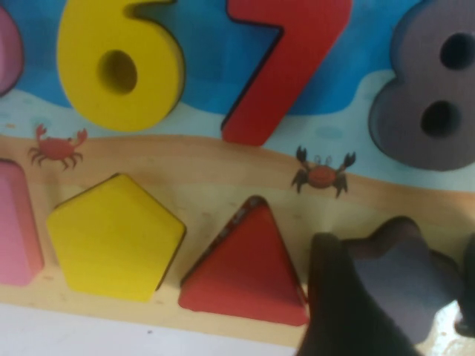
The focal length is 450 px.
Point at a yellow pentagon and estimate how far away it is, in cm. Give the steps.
Location: (115, 237)
Opposite edges: (64, 202), (160, 283)
Span in pixels = sqrt((160 - 64)**2 + (283 - 202)**2) = 126 px
Physical span ~ 3.4 cm
Depth = focal length * physical span / span in pixels = 450 * 3.4 / 126 = 12.1 cm
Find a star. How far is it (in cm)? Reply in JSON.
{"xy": [415, 285], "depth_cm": 11.5}
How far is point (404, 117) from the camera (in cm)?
10.4
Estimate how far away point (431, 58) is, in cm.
9.9
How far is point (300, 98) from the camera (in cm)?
11.0
